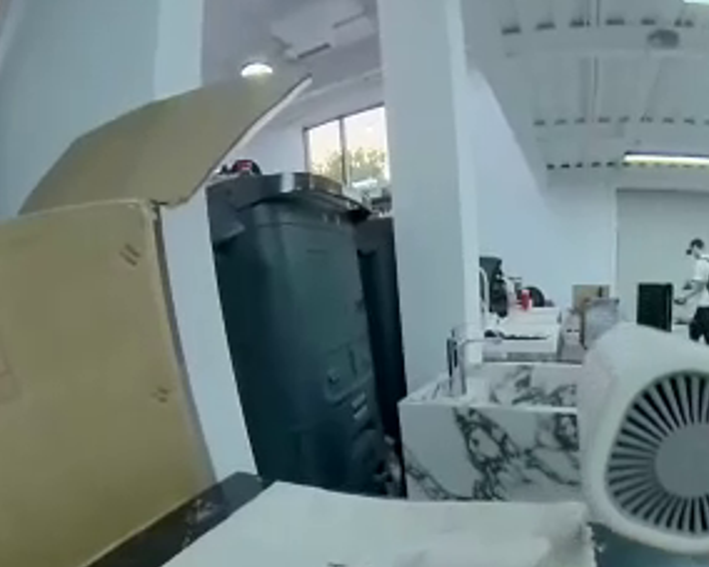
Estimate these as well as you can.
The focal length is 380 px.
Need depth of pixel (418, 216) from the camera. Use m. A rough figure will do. Approximately 1.3 m
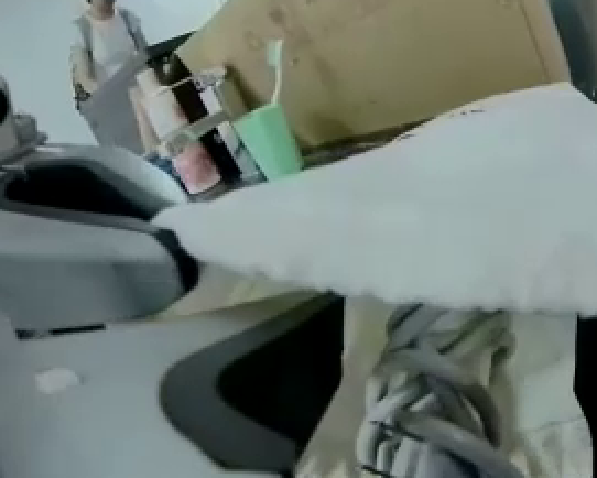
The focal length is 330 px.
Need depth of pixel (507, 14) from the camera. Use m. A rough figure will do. Approximately 0.2 m
